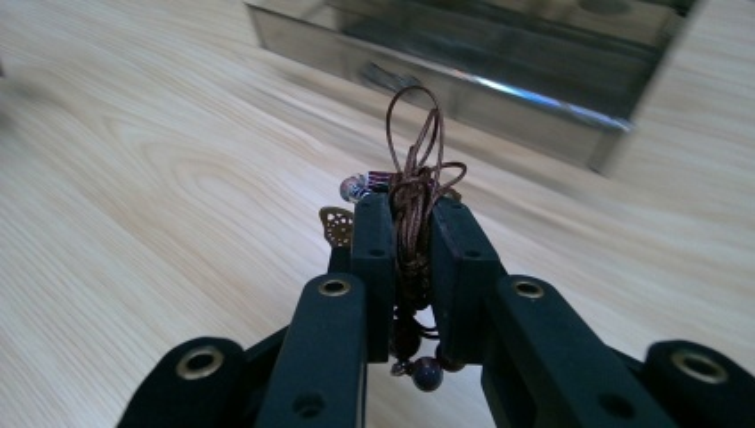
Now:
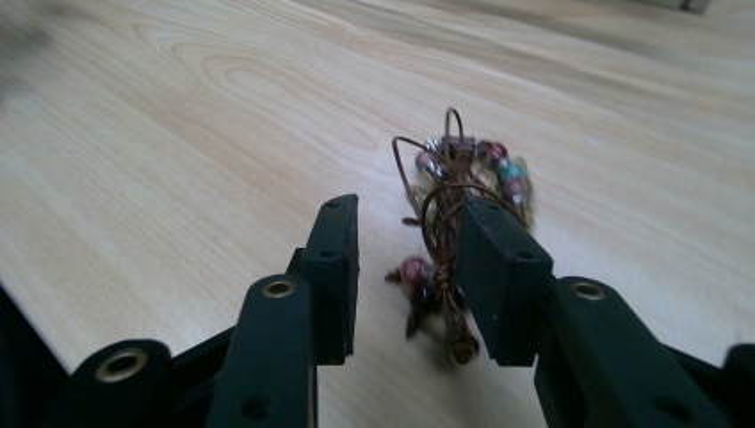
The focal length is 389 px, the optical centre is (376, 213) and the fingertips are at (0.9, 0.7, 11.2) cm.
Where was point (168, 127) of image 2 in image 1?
[129, 229]
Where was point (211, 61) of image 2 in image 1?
[179, 164]
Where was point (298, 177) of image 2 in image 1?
[255, 291]
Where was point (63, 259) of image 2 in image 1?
out of view
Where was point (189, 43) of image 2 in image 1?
[160, 143]
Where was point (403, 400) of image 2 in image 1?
out of view
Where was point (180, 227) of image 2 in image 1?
[130, 340]
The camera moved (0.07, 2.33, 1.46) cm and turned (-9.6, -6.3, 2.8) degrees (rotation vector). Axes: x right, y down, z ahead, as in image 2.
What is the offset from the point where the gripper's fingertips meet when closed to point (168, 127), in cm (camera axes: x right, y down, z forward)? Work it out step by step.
Same point in image 1: (129, 229)
Lens distortion: small
Without the rotation = (129, 229) rotated by (9.6, 6.3, -2.8) degrees = (184, 175)
Shift in y = 175 - 127 = 48 px
Pixels from centre = 175 - 213 = -38 px
Depth = (focal length * move down - pixels from centre * move ahead) / shift = (389 * 2.33 - (-38) * 1.46) / 48 = (906.37 - (-55.48)) / 48 = 961.85 / 48 = 20.0 cm
Right of the camera = (x - centre x) * depth / focal length = (168 - 376) * 20.0 / 389 = -10.7 cm
Down from the camera = (y - centre y) * depth / focal length = (127 - 213) * 20.0 / 389 = -4.4 cm
Offset = (right, down, depth) - fingertips = (-10.7, -4.4, 20.0) - (0.9, 0.7, 11.2) = (-11.6, -5.1, 8.8) cm
Between the fingers? no
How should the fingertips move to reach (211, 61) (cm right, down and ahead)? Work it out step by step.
Same point in image 1: (179, 164)
Lens distortion: small
Without the rotation = (179, 164) rotated by (9.6, 6.3, -2.8) degrees = (221, 108)
Shift in y = 108 - 61 = 47 px
Pixels from centre = 108 - 213 = -105 px
Depth = (focal length * move down - pixels from centre * move ahead) / shift = (389 * 2.33 - (-105) * 1.46) / 47 = (906.37 - (-153.3)) / 47 = 1059.67 / 47 = 22.5 cm
Right of the camera = (x - centre x) * depth / focal length = (211 - 376) * 22.5 / 389 = -9.5 cm
Down from the camera = (y - centre y) * depth / focal length = (61 - 213) * 22.5 / 389 = -8.8 cm
Offset = (right, down, depth) - fingertips = (-9.5, -8.8, 22.5) - (0.9, 0.7, 11.2) = (-10.4, -9.5, 11.3) cm
Between the fingers? no
